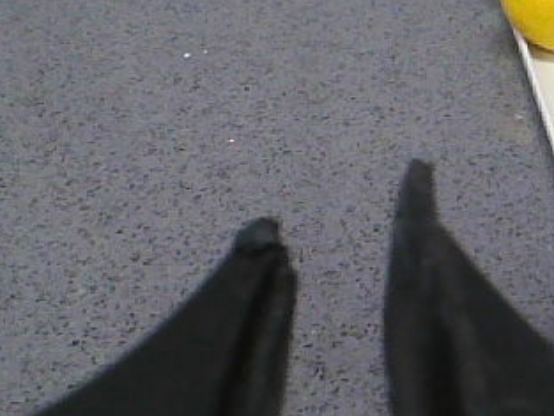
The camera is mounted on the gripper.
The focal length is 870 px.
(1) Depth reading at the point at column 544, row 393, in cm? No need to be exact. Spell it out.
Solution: eight centimetres
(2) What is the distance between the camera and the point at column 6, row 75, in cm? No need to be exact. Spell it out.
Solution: fifty-four centimetres
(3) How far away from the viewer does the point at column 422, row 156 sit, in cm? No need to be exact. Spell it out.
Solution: forty-four centimetres
